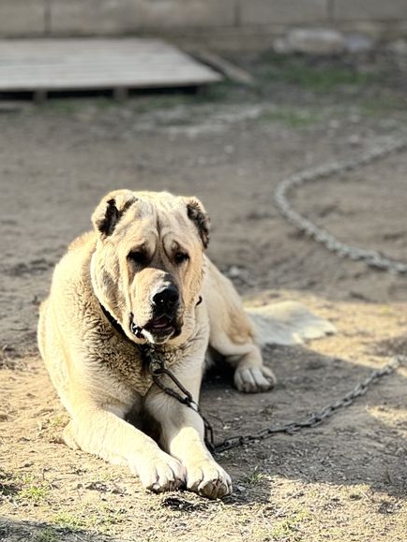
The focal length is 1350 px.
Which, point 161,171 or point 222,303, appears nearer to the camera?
point 222,303

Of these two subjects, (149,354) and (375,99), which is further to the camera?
(375,99)

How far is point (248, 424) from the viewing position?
5562mm

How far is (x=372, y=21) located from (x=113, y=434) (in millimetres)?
8860

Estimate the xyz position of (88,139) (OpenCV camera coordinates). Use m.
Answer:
(-0.88, -1.01, 10.38)

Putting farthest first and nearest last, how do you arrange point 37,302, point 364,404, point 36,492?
1. point 37,302
2. point 364,404
3. point 36,492

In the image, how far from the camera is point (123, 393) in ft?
17.2

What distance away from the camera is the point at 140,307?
15.8 ft

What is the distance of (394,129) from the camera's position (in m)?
11.0

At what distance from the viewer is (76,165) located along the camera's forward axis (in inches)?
381

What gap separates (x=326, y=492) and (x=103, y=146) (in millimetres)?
5730

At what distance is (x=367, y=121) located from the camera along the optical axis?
441 inches

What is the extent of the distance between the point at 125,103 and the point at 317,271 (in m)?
4.01

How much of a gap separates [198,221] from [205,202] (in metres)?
3.88

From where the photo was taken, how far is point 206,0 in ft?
41.6

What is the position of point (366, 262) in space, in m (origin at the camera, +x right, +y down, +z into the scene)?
(0.95, -0.05, 7.86)

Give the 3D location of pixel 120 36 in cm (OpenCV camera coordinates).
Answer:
(-77, -217, 1259)

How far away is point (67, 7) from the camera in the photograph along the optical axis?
12.4m

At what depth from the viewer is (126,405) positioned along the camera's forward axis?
17.3ft

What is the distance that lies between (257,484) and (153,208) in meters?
1.08

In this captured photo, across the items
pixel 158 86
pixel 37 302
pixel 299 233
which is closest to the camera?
pixel 37 302

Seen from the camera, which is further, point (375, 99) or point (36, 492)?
point (375, 99)

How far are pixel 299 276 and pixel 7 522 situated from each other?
11.6 ft
